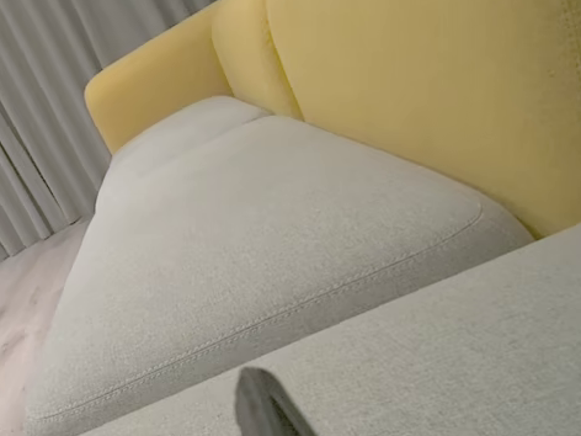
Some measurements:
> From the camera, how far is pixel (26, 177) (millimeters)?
About 3573 millimeters.
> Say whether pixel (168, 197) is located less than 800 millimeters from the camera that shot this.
No.
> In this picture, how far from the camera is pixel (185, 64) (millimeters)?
About 2778 millimeters.
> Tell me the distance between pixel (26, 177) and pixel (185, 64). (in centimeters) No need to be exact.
About 142 centimeters.
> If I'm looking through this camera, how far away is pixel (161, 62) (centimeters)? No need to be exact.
About 277 centimeters.
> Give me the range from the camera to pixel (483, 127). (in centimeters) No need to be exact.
About 71 centimeters.
